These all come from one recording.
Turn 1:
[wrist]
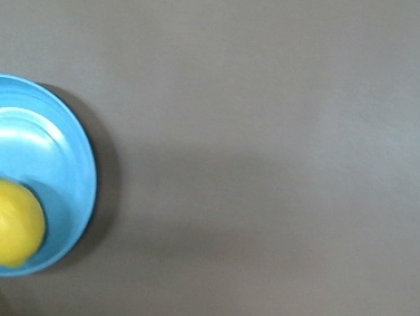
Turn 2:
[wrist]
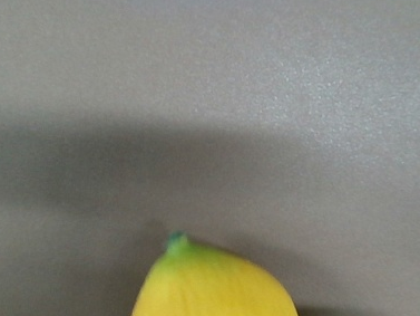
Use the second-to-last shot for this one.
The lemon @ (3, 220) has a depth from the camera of four hundred seven millimetres.
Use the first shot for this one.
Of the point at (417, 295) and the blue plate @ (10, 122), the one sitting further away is the blue plate @ (10, 122).
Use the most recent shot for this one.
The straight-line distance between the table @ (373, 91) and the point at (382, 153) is twenty-three millimetres.
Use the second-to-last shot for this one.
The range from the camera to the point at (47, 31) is four hundred sixty millimetres.
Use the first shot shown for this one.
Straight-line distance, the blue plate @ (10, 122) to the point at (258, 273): two hundred ninety-two millimetres.
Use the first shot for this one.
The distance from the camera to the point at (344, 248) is four hundred three millimetres.
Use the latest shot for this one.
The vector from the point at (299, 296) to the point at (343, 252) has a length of twenty-four millimetres.
